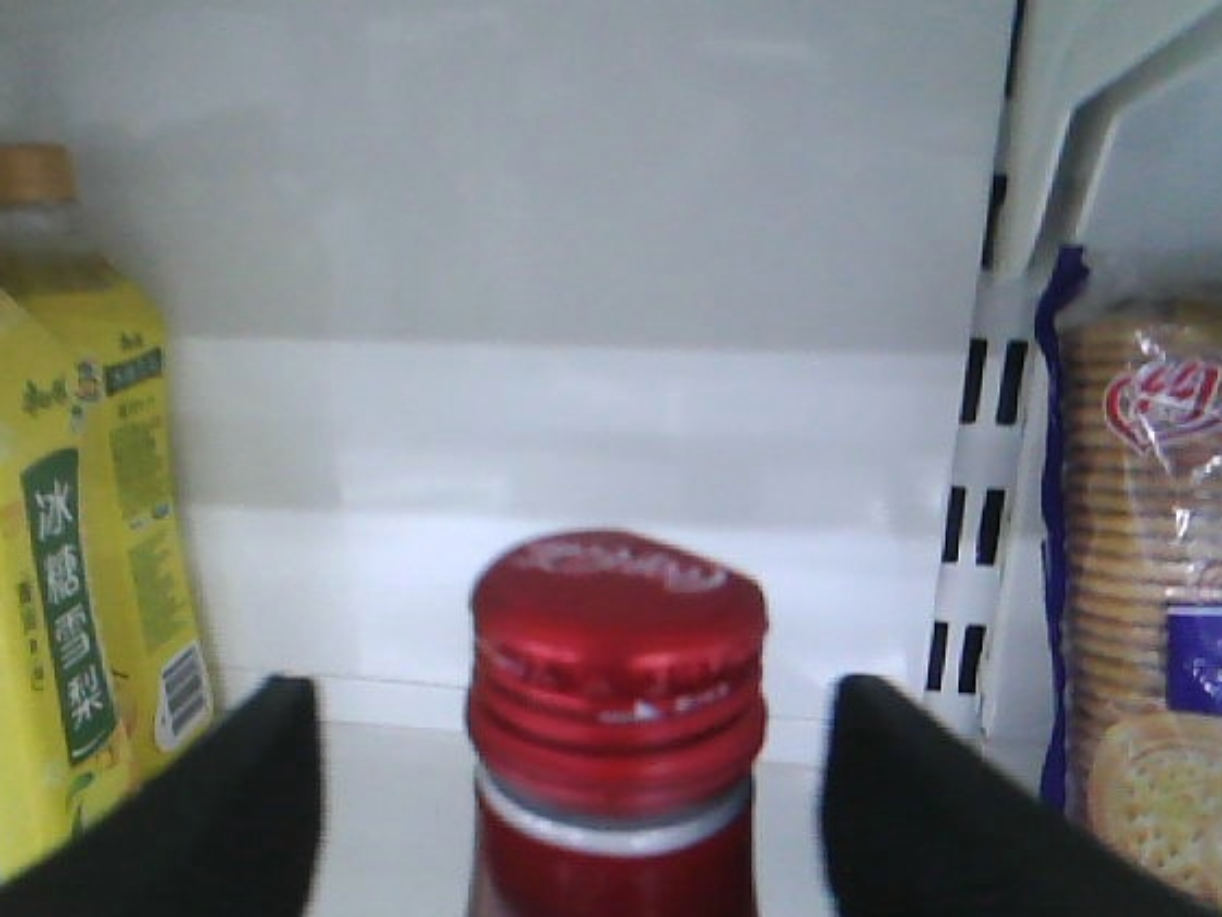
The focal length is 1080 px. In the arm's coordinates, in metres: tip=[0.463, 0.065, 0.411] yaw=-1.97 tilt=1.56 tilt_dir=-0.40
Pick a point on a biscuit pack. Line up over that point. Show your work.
Biscuit pack: pixel (1175, 628)
Where the gripper would land: (572, 755)
Offset right in the picture: about 0.146 m
Offset up in the picture: about 0.127 m
Picture right, in the arm's axes = (cos(yaw), sin(yaw)) = (cos(-1.97), sin(-1.97)) = (-0.389, -0.921)
Picture up, in the arm's axes = (-sin(yaw), cos(yaw)) = (0.921, -0.389)
Move = offset right * picture right + offset up * picture up = 0.146 * (-0.389, -0.921) + 0.127 * (0.921, -0.389) = (0.060, -0.184) m
New position = tip + move = (0.463, 0.065) + (0.060, -0.184) = (0.523, -0.119) m
Length of the move = sqrt(0.060^2 + (-0.184)^2) = 0.194 m
Lined up before moving (within 0.02 m)? 0.194 >= 0.02, so no
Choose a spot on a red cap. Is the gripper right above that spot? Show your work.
Red cap: pixel (619, 637)
Where the gripper would land: (572, 755)
Offset right in the picture: about 0.003 m
Offset up in the picture: about -0.026 m, ignoring height (the point only appears above the landing spot because of the viewpoint)
Picture right, in the arm's axes = (cos(yaw), sin(yaw)) = (cos(-1.97), sin(-1.97)) = (-0.389, -0.921)
Picture up, in the arm's axes = (-sin(yaw), cos(yaw)) = (0.921, -0.389)
Move = offset right * picture right + offset up * picture up = 0.003 * (-0.389, -0.921) + (-0.026) * (0.921, -0.389) = (-0.025, 0.007) m
New position = tip + move = (0.463, 0.065) + (-0.025, 0.007) = (0.438, 0.072) m
Length of the move = sqrt((-0.025)^2 + 0.007^2) = 0.026 m
Lined up (within 0.02 m)? 0.026 >= 0.02, so no
